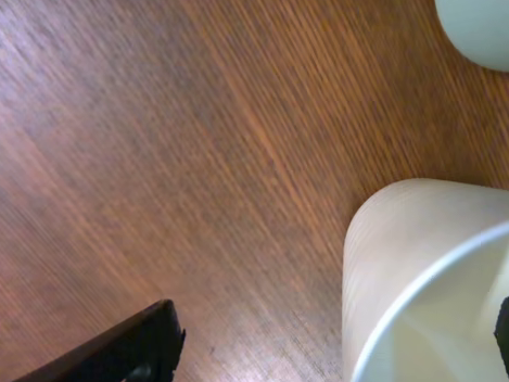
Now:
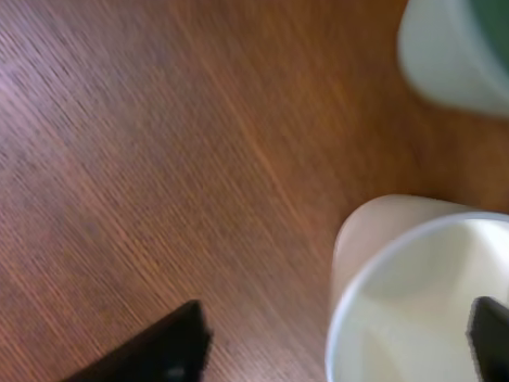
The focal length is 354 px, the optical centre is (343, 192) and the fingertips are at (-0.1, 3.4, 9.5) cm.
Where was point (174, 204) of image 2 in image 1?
[146, 183]
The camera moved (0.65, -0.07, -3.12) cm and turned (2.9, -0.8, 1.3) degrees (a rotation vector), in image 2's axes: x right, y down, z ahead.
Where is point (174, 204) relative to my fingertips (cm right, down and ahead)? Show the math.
In image 1: (146, 183)
Lens distortion: small
Corrected for the turn = (146, 183) rotated by (-2.9, 0.8, -1.3) degrees = (152, 205)
Disparity in x = 152 - 174 = -22 px
Pixels from centre = 152 - 343 = -191 px
Depth = (focal length * move right - pixels from centre * move ahead) / disparity = (354 * 0.65 - (-191) * (-3.12)) / (-22) = (230.1 - 595.92) / (-22) = -365.82 / (-22) = 16.6 cm
Right of the camera = (x - centre x) * depth / focal length = (174 - 343) * 16.6 / 354 = -7.9 cm
Down from the camera = (y - centre y) * depth / focal length = (204 - 192) * 16.6 / 354 = 0.6 cm
Offset = (right, down, depth) - fingertips = (-7.9, 0.6, 16.6) - (-0.1, 3.4, 9.5) = (-7.8, -2.8, 7.1) cm
Is that point where the fingertips would close? no
